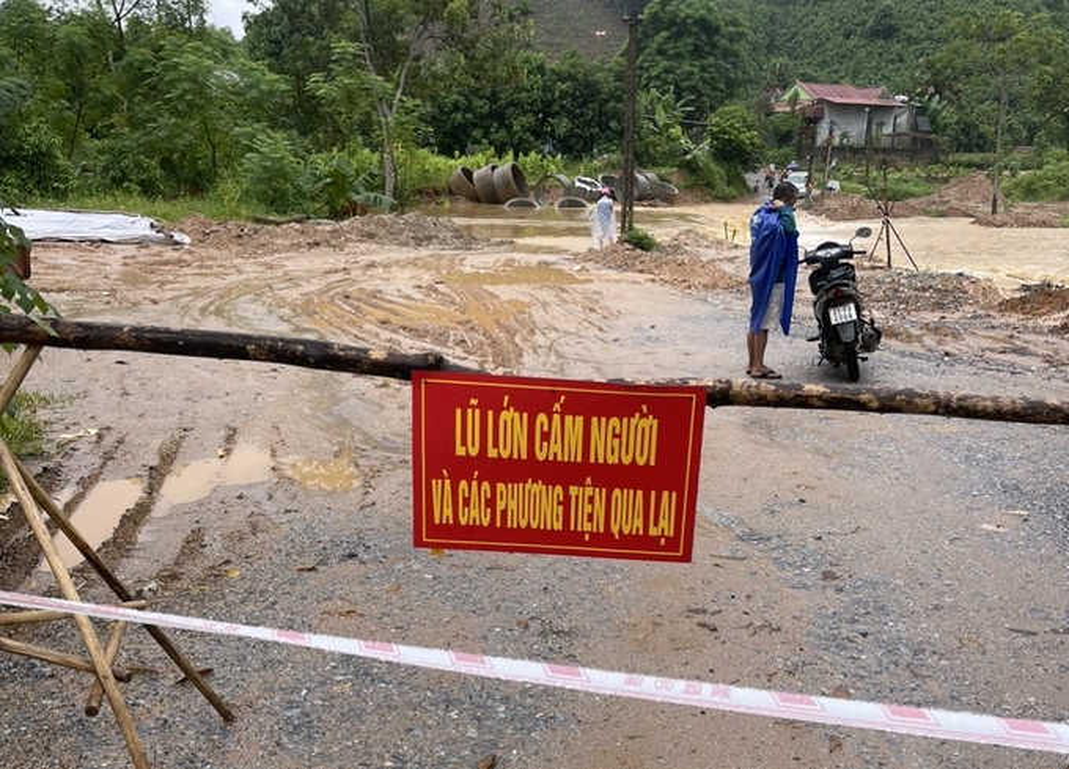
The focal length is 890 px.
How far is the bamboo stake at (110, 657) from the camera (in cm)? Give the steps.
Edge pixels: (119, 622), (89, 716)
Actual size ≈ 24.6 cm
Size in pixels = √((119 − 89)² + (716 − 622)²) = 99 px
Depth = focal length × actual size ÷ size in pixels = 890 × 24.6 ÷ 99 = 221.2 cm
